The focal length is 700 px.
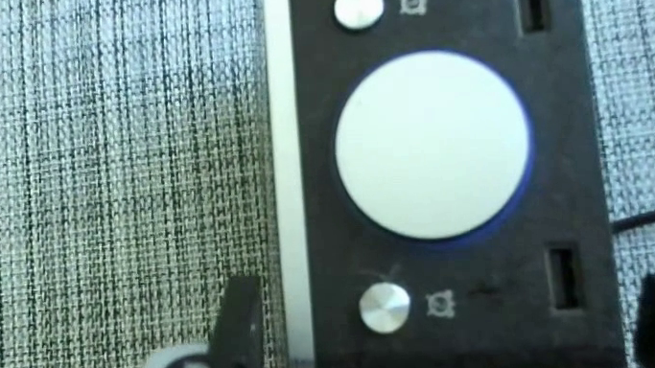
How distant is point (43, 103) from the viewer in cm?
22.9

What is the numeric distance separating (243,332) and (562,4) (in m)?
0.087

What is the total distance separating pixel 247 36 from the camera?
223 millimetres

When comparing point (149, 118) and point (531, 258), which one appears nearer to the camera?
point (531, 258)

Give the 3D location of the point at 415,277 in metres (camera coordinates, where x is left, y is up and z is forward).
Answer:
(-0.017, -0.018, 0.134)

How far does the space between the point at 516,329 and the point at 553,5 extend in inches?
2.47

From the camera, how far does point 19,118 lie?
0.229m

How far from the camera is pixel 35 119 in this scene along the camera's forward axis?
22.9 cm

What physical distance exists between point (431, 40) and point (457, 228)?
38 mm

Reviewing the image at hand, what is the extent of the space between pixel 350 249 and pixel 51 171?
0.129 metres

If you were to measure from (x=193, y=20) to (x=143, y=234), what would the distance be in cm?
7.0

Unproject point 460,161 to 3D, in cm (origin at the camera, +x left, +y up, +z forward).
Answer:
(-2.5, 0.4, 13.3)

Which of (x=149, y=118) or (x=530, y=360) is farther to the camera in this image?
(x=149, y=118)

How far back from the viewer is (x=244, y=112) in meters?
0.219

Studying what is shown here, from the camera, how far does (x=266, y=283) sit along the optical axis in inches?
8.23

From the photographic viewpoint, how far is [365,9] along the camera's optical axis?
144 millimetres

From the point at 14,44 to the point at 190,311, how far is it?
4.21 inches

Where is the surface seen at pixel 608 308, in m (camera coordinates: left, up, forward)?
(-0.052, -0.023, 0.130)

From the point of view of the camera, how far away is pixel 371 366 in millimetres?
134

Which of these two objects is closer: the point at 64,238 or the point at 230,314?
the point at 230,314

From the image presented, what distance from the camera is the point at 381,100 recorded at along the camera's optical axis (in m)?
0.137
